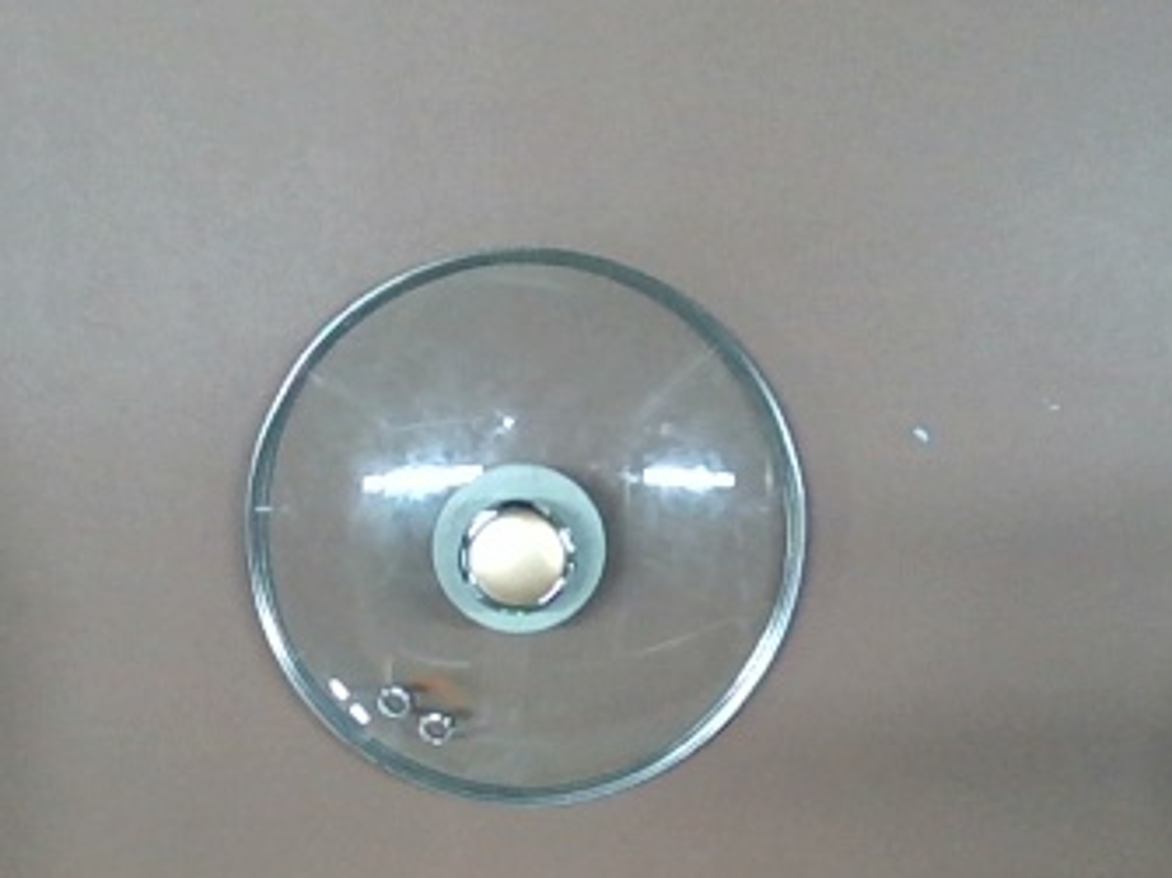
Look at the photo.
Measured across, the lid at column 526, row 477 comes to 0.239 m.
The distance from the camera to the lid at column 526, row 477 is 0.551 m.
